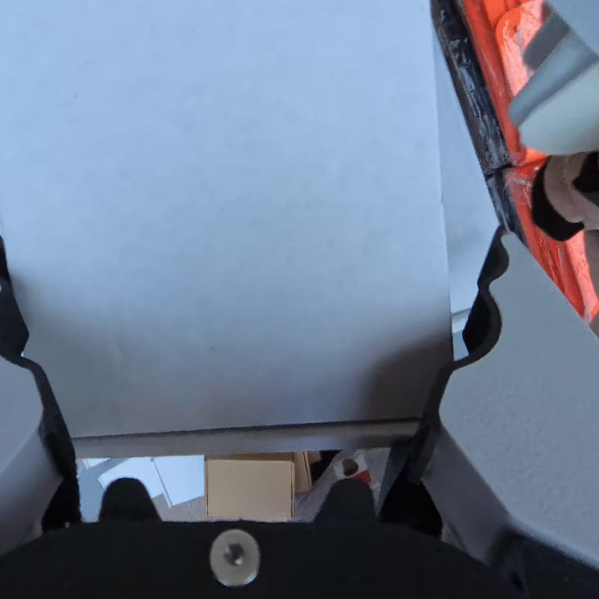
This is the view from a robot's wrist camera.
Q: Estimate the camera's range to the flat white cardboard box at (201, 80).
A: The camera sees the flat white cardboard box at (201, 80) at a depth of 94 millimeters.
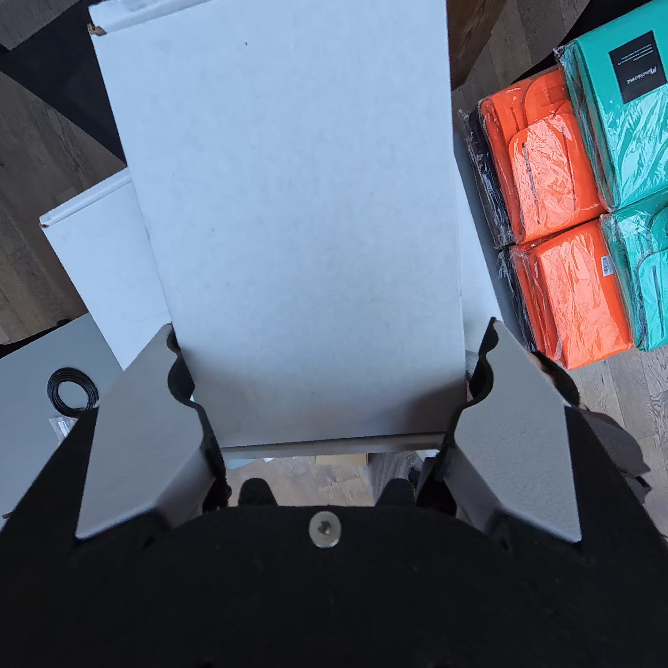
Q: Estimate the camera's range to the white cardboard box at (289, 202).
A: The camera sees the white cardboard box at (289, 202) at a depth of 97 millimeters.
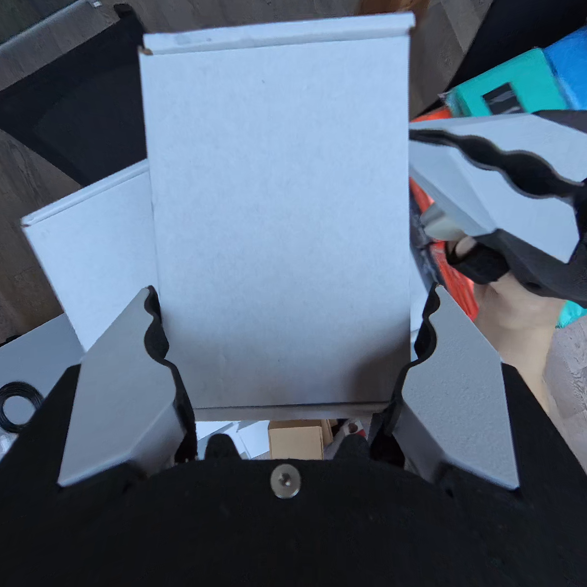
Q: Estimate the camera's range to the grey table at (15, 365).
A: The camera sees the grey table at (15, 365) at a depth of 959 millimeters.
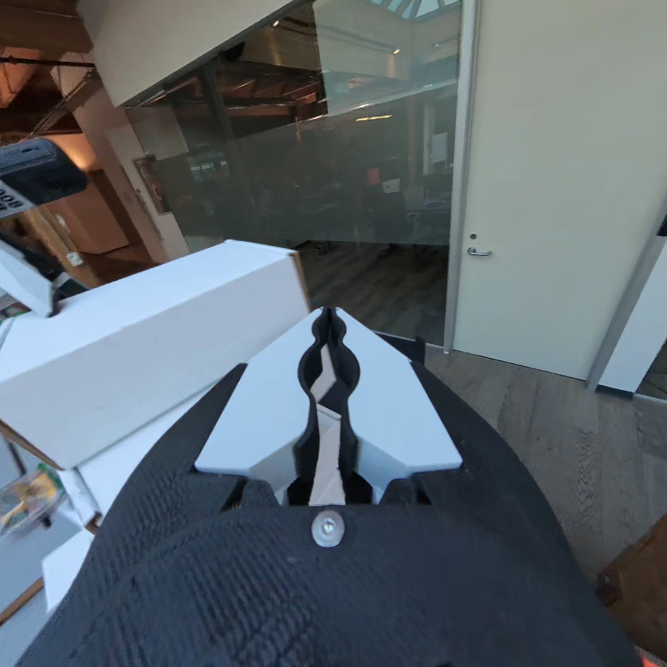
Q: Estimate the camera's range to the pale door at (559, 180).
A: The camera sees the pale door at (559, 180) at a depth of 1508 millimeters.
